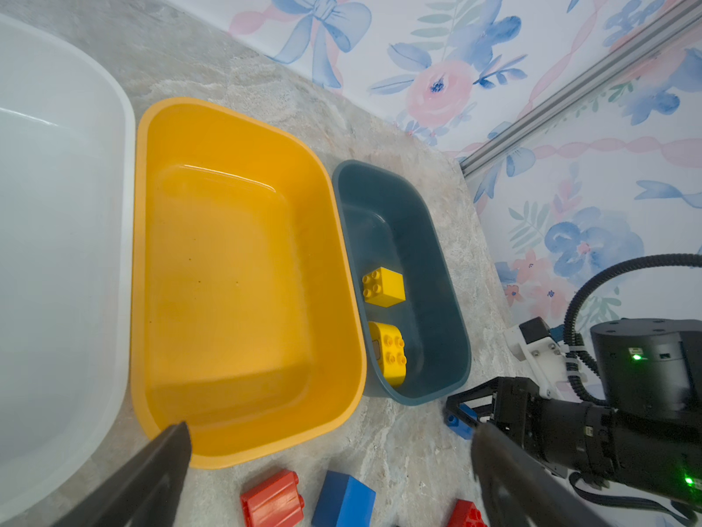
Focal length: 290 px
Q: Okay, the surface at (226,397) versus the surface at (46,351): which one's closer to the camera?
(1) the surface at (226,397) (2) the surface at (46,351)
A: (2) the surface at (46,351)
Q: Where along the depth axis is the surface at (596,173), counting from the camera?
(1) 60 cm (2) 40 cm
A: (1) 60 cm
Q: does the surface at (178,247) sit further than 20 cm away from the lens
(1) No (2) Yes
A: (2) Yes
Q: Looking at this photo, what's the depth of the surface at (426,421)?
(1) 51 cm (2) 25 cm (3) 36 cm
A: (3) 36 cm
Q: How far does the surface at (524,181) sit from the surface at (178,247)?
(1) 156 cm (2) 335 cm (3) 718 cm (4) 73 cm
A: (4) 73 cm
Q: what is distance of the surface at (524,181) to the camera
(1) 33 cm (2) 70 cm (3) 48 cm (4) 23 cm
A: (2) 70 cm
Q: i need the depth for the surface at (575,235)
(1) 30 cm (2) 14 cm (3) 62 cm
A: (3) 62 cm
